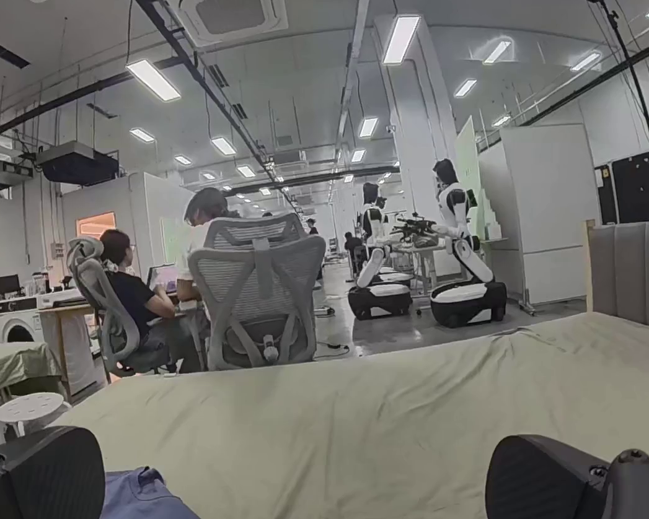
Need depth of the point at [338, 334] from the camera. (in centimetres) Don't use digits.
=> three hundred forty-three centimetres
Need depth of the point at [527, 363] from the camera. (in centimetres) Don't use digits.
=> eighty-nine centimetres
Need depth of the point at [118, 34] from the camera. (in centimetres) Don't use digits.
=> four hundred twenty-nine centimetres
Need depth of the point at [191, 60] from the camera. (in centimetres) Don't use digits.
=> three hundred ninety-four centimetres
Need depth of the point at [453, 15] from the camera. (in centimetres) Don't use digits.
=> five hundred forty-five centimetres
Need depth of the point at [90, 414] from the camera. (in centimetres) Don't use digits.
=> eighty-six centimetres
Work out how far the point at [472, 296] is from the camera's viewpoint. (in centimetres) Don't use digits.
=> two hundred ninety-five centimetres
The point at [472, 296] to the point at [527, 363], how far? (in centimetres) Don't use digits.
=> two hundred eighteen centimetres
